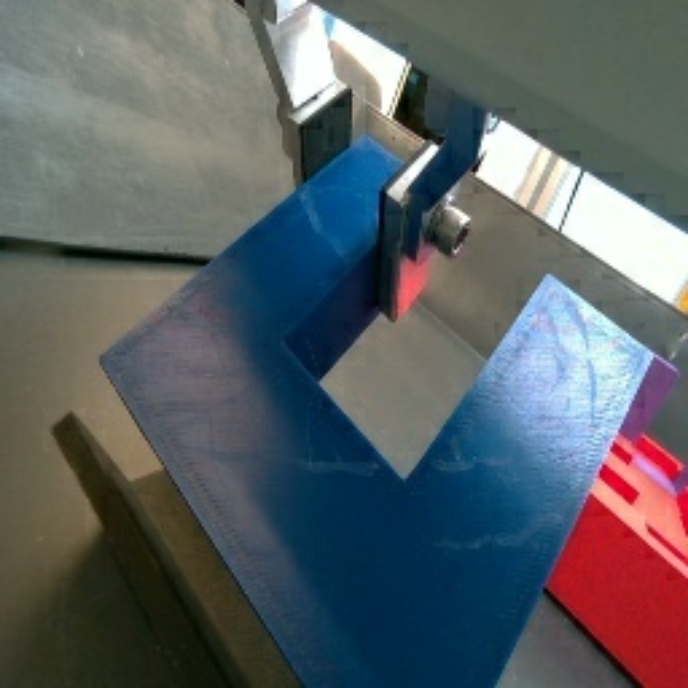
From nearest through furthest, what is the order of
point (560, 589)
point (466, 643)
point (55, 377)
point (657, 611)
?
point (466, 643) < point (55, 377) < point (657, 611) < point (560, 589)

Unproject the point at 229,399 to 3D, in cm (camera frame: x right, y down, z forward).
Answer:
(-2.6, 1.0, 10.2)

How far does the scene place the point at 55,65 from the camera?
0.26 m

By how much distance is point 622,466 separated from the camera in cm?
28.6

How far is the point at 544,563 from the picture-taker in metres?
0.08

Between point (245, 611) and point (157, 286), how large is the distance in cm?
19.2

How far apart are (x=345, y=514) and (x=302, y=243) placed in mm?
60

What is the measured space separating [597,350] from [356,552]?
0.07 m

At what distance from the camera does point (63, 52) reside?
265 millimetres

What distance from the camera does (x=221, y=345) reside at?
0.355 ft

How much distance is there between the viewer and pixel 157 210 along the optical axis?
30.2 cm

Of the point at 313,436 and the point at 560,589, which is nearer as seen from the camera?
the point at 313,436

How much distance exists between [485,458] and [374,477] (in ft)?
0.08

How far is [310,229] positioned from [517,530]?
8.0cm

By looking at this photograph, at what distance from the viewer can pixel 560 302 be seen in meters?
0.11

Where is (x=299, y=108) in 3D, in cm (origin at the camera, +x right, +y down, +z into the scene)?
(-1.1, -5.5, 12.9)

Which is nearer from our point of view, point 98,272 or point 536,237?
point 98,272

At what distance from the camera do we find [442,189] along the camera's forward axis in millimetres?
112

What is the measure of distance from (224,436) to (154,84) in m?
0.30

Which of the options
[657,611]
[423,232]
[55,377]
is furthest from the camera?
[657,611]

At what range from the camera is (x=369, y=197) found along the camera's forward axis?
130 mm

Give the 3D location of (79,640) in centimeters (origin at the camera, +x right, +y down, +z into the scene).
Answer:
(-7.3, 6.3, 11.7)

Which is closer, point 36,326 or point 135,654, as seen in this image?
point 135,654
